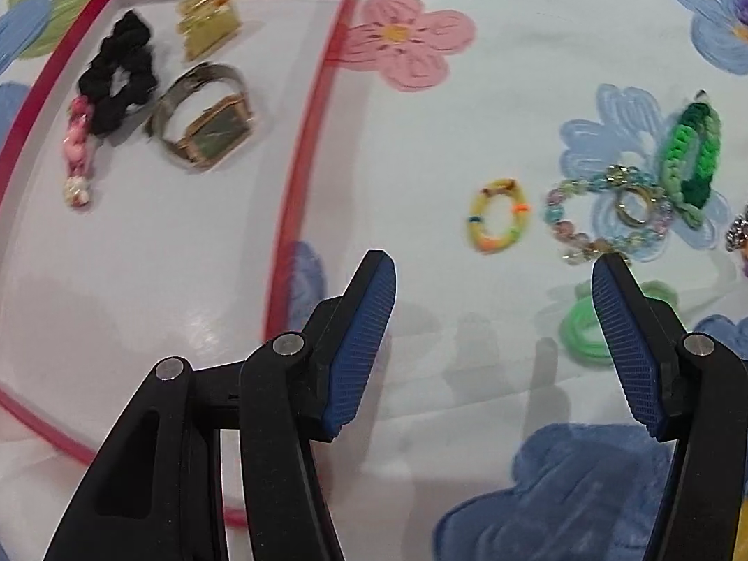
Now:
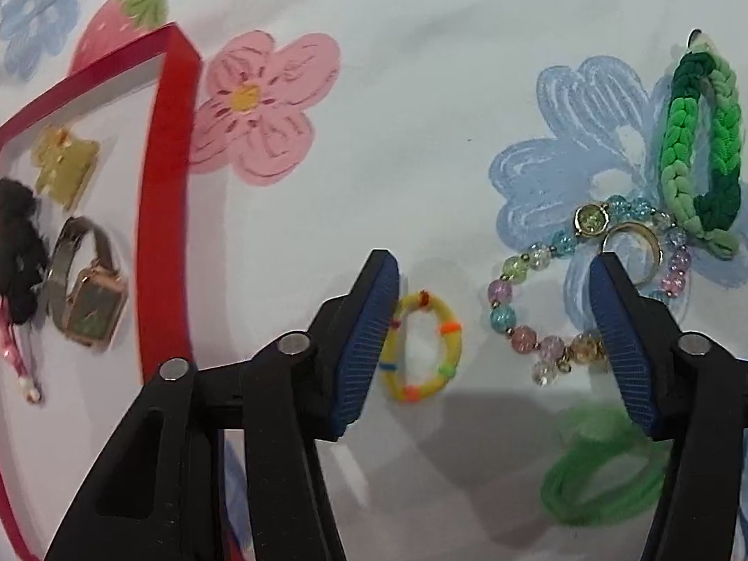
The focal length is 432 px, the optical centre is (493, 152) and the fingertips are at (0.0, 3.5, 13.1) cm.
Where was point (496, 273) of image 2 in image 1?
[555, 186]
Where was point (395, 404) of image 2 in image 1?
[474, 248]
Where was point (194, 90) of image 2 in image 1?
[351, 14]
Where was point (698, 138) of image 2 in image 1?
[690, 154]
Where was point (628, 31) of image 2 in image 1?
[659, 79]
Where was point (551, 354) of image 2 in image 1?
[580, 244]
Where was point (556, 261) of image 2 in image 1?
[591, 193]
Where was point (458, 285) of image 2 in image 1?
[531, 184]
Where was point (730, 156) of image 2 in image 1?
[707, 167]
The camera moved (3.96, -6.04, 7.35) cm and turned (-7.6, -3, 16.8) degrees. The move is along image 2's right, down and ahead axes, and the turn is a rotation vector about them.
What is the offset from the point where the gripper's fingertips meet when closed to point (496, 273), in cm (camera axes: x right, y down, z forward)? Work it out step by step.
Match in image 1: (555, 186)
Lens distortion: small
Corrected for the turn = (555, 186) rotated by (7.6, 3, -16.8) degrees = (577, 107)
Shift in y = 107 - 273 = -166 px
Pixels from centre = 107 - 152 = -45 px
Depth = (focal length · move down - pixels from centre · move ahead) / shift = (432 · (-6.04) - (-45) · 7.35) / (-166) = (-2609.28 - (-330.75)) / (-166) = -2278.53 / (-166) = 13.7 cm
Right of the camera ≈ 0.1 cm
Down from the camera ≈ 4.0 cm
Offset = (right, down, depth) - fingertips = (0.1, 4.0, 13.7) - (0.0, 3.5, 13.1) = (0.1, 0.5, 0.6) cm
Is that point where the fingertips would close? yes
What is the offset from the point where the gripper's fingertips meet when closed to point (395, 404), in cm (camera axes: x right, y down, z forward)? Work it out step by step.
Match in image 1: (474, 248)
Lens distortion: too large to triangulate
Estimated depth ≈ 11.5 cm
Right of the camera ≈ -3.0 cm
Down from the camera ≈ 7.8 cm
Offset = (right, down, depth) - fingertips = (-3.0, 7.8, 11.5) - (0.0, 3.5, 13.1) = (-3.0, 4.3, -1.6) cm
Is that point where the fingertips would close? no
